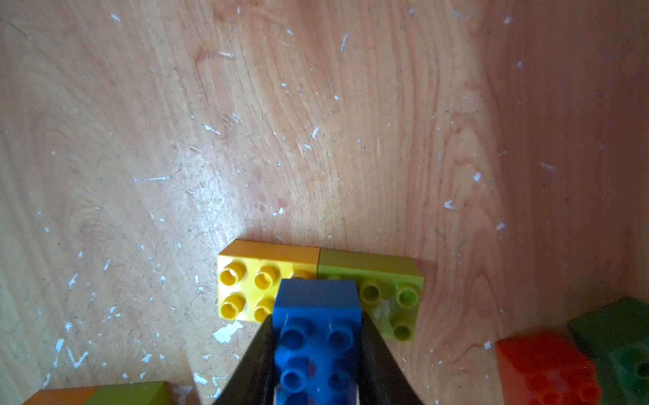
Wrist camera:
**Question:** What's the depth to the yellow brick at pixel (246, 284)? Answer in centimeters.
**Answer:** 11.1 cm.

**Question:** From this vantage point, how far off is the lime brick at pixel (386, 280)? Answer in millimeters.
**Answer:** 106 mm.

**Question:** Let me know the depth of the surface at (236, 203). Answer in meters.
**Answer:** 0.126 m.

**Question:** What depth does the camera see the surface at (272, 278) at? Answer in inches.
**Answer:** 4.2 in.

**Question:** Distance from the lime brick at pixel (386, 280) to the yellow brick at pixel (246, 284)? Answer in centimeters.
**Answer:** 6.7 cm.

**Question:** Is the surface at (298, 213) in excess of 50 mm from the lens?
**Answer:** Yep.

